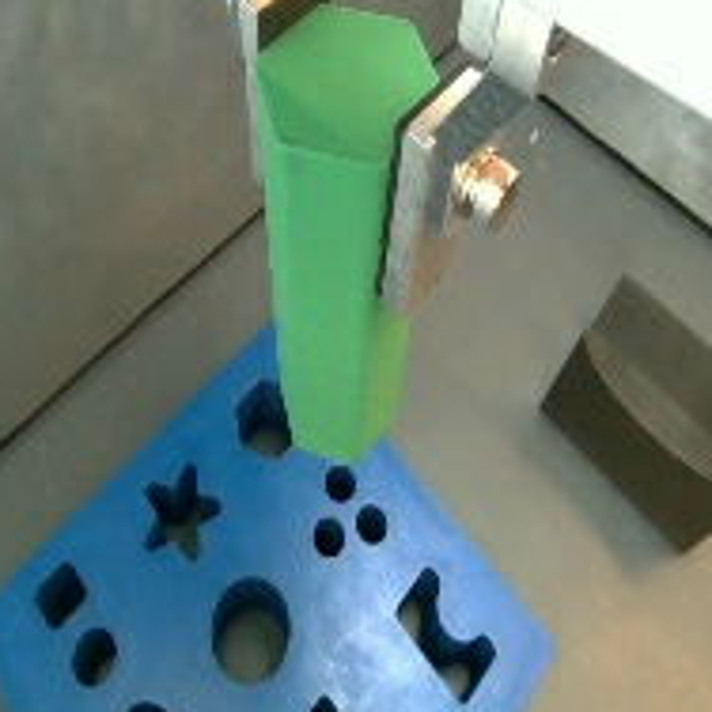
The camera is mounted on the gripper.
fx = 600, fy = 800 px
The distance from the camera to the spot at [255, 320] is 0.462 m.
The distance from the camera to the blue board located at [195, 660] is 0.309 m.
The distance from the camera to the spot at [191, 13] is 0.431 m.
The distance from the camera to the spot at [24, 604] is 0.308 m.
